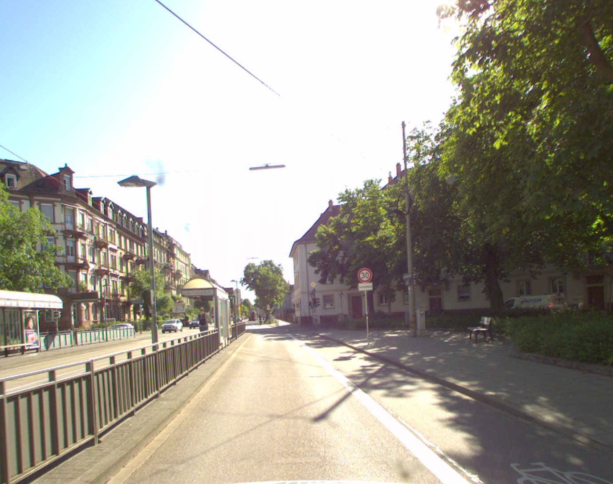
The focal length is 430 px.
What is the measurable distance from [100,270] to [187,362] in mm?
51143

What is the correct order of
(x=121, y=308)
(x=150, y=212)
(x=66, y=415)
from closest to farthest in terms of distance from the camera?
(x=66, y=415) < (x=150, y=212) < (x=121, y=308)

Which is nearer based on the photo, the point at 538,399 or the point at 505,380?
the point at 538,399

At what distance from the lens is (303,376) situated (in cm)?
988

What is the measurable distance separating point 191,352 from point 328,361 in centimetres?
428

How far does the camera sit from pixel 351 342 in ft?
62.2

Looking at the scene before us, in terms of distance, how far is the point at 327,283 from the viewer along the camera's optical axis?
52756 mm

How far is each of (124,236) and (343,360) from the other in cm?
6353

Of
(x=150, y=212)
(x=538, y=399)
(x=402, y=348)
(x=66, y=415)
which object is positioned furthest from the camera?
(x=402, y=348)

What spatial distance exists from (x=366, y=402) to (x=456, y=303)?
4124cm

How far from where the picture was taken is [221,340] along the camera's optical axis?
16964 millimetres

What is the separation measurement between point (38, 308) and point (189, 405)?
18.3m

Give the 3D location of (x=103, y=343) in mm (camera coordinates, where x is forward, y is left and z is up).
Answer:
(26724, 12992, -6434)

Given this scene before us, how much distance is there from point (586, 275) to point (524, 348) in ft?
102

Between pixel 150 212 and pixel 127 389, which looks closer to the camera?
pixel 127 389

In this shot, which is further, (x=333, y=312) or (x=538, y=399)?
(x=333, y=312)

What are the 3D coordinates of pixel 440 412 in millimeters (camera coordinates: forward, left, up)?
(6092, -1980, -2489)

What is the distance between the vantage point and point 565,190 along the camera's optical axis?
7.01 m

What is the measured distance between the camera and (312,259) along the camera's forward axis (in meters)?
46.7

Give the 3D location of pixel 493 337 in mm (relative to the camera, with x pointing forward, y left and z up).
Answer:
(14946, -6559, -3358)

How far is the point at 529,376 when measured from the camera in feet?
26.1

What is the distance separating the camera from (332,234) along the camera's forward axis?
45415 mm

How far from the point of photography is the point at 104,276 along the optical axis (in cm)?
5846
